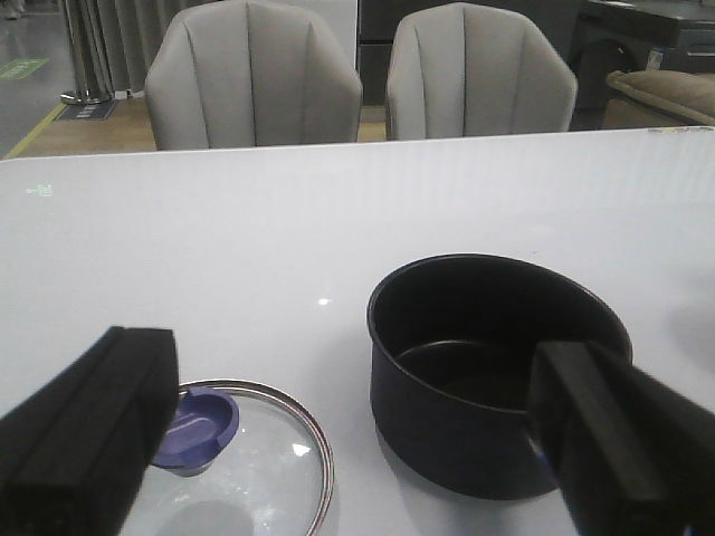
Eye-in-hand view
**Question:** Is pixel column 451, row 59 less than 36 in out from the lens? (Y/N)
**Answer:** N

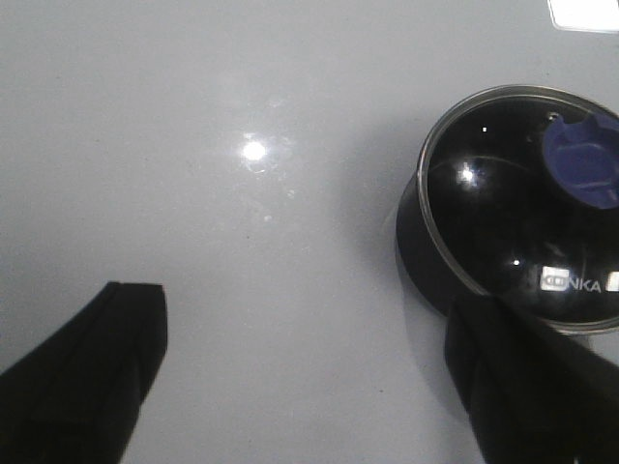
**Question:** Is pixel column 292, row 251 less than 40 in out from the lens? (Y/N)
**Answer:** Y

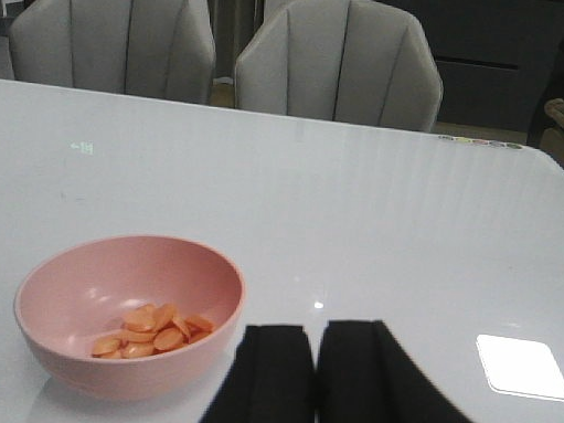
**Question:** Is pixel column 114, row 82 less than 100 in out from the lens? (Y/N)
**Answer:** Y

